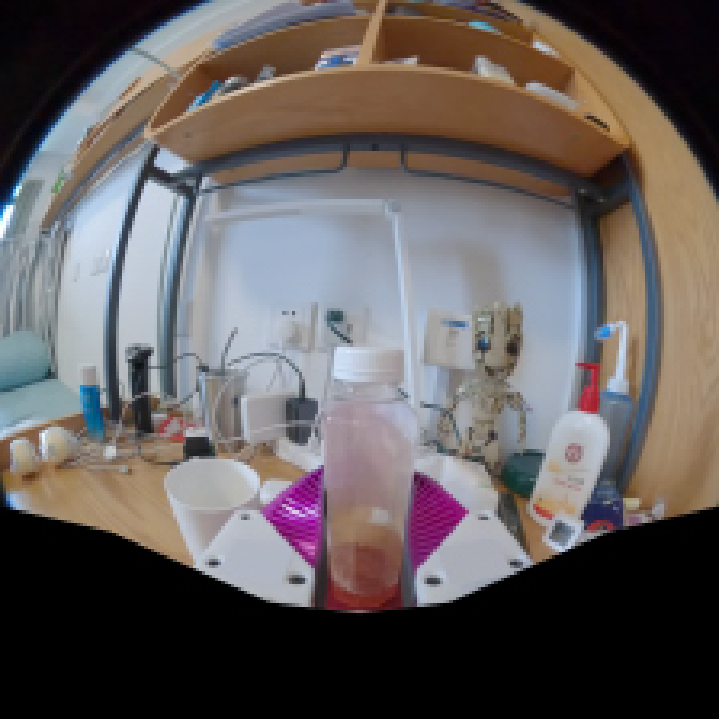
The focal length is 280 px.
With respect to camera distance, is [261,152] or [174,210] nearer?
[261,152]

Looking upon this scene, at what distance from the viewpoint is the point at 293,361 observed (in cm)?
48.6

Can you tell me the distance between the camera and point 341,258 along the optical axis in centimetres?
46.2

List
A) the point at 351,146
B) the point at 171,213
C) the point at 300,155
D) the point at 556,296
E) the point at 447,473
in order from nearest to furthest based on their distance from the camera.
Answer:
1. the point at 447,473
2. the point at 351,146
3. the point at 300,155
4. the point at 556,296
5. the point at 171,213

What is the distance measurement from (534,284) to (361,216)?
33.1 cm

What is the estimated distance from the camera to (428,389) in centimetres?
44.6

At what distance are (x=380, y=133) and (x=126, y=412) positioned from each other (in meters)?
0.644

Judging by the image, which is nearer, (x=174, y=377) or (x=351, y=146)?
(x=351, y=146)

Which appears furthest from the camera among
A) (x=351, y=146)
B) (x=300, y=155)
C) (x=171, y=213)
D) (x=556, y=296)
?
(x=171, y=213)

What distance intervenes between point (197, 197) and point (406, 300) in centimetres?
52.2

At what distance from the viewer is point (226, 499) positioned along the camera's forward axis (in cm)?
19.9

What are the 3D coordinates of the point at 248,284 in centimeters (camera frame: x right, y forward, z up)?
(-21.1, 49.1, 14.1)

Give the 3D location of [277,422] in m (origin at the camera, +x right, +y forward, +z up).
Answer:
(-0.121, 0.393, -0.093)

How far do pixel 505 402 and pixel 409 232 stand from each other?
0.315 meters

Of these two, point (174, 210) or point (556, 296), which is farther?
point (174, 210)

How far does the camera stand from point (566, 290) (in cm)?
40.7

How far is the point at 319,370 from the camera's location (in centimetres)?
48.0

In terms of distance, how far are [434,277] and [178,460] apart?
0.487 metres

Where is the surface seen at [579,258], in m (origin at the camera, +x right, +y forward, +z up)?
(0.426, 0.391, 0.195)

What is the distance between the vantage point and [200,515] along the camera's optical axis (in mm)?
134

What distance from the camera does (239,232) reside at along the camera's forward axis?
0.486m

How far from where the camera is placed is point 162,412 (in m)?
0.435

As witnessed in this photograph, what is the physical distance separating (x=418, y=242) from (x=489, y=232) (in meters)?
0.132
